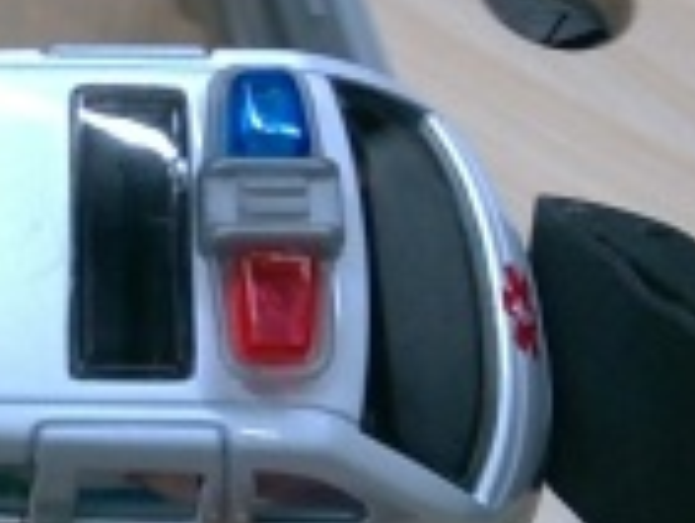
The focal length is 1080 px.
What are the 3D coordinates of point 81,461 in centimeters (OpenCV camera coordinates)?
(-1.9, 1.4, 7.4)

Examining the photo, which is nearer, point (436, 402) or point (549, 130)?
point (436, 402)

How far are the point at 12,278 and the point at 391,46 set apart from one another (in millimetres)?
280

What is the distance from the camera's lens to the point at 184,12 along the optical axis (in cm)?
20.3

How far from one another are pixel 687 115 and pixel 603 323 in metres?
0.285

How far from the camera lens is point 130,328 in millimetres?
77

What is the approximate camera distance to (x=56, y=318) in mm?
76

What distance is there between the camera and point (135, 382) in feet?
0.246

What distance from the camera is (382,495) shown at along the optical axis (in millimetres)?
80

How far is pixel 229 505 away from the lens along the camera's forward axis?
0.079 m

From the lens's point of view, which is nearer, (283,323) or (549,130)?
(283,323)

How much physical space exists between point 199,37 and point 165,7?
2.2cm

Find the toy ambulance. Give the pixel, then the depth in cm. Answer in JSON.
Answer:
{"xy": [184, 308], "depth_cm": 7.8}

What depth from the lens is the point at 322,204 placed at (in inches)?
3.07

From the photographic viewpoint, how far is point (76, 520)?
77 millimetres

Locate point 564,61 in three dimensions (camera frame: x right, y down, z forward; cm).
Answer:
(6.5, -6.3, 35.5)
